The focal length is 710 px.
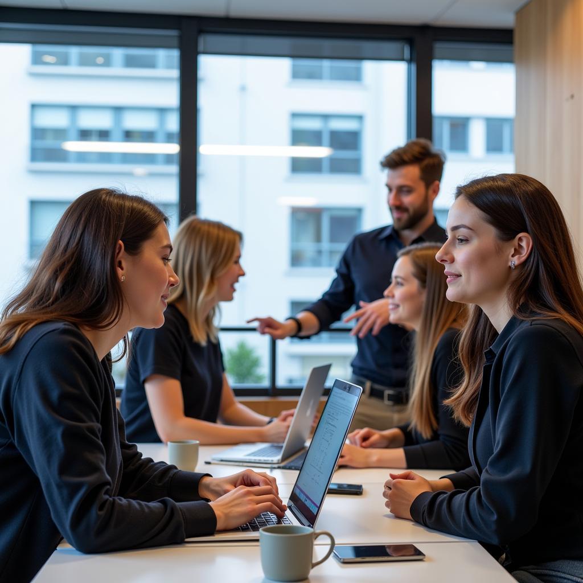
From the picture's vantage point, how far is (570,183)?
124 inches

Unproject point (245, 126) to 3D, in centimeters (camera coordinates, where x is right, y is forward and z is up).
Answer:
(-25, 382, 89)

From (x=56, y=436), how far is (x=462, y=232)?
0.95 metres

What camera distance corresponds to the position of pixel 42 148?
146 inches

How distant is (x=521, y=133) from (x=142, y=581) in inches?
123

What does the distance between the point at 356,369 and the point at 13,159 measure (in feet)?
6.88

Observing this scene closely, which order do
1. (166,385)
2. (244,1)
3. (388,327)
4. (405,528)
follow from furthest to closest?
(244,1), (388,327), (166,385), (405,528)

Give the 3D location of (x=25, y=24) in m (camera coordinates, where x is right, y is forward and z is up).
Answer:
(-1.38, 3.68, 1.38)

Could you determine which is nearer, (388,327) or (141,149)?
(388,327)

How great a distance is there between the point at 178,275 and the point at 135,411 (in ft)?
1.67

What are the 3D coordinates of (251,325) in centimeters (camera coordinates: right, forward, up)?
(-21, 380, -18)

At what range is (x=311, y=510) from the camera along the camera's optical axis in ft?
4.49

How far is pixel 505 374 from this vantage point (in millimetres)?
1365

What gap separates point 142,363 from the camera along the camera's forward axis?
234 cm

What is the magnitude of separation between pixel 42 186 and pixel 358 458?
2.47 meters

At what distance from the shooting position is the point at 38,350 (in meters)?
1.24

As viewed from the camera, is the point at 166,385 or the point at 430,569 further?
the point at 166,385

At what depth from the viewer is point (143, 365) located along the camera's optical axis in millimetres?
2336

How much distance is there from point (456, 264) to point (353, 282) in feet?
5.88

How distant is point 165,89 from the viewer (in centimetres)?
383

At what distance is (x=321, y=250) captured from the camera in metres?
3.83

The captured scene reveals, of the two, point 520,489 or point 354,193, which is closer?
point 520,489

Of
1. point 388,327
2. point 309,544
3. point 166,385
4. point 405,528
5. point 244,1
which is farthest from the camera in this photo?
point 244,1
